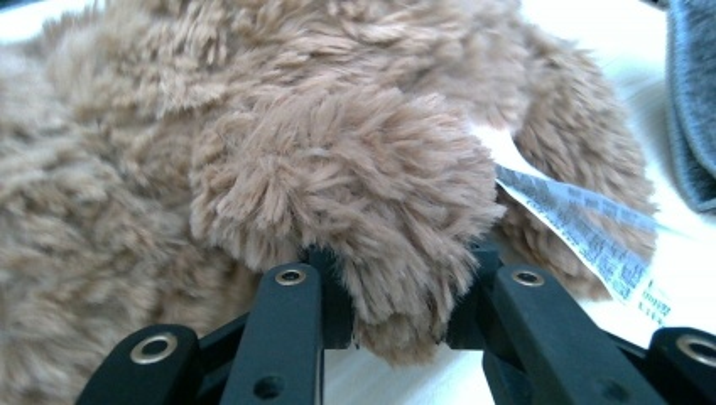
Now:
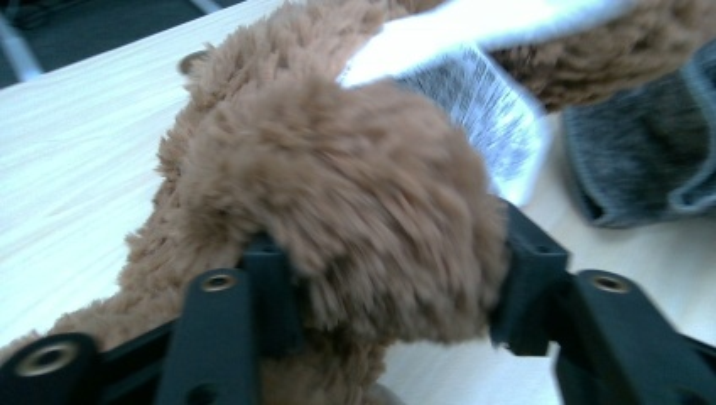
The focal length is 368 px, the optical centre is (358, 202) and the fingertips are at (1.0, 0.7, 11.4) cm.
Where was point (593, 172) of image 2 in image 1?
[708, 140]
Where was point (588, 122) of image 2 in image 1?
[708, 79]
